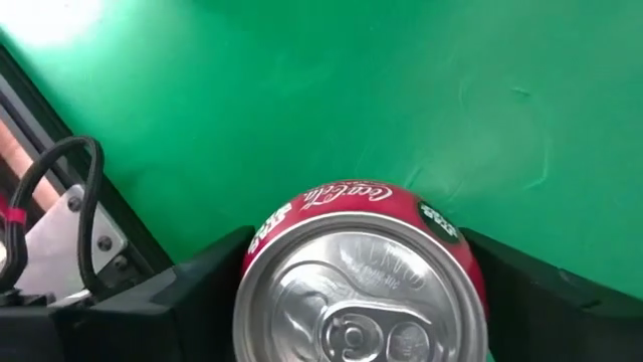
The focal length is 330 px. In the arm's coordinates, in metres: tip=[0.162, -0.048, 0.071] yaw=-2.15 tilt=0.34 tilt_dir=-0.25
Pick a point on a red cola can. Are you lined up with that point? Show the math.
Red cola can: at (360, 292)
Spot straight below the gripper: (354, 240)
Gap right in the image: about 0.002 m
Gap up in the image: about -0.006 m
Image right, in the arm's axes = (cos(yaw), sin(yaw)) = (cos(-2.15), sin(-2.15)) = (-0.547, -0.837)
Image up, in the arm's axes = (-sin(yaw), cos(yaw)) = (0.837, -0.547)
Move = gap right * image right + gap up * image up = 0.002 * (-0.547, -0.837) + (-0.006) * (0.837, -0.547) = (-0.006, 0.002) m
New position = tip + move = (0.162, -0.048) + (-0.006, 0.002) = (0.156, -0.046) m
Distance to move = sqrt((-0.006)^2 + 0.002^2) = 0.006 m
Lined up (within 0.02 m)? 0.006 < 0.02, so yes
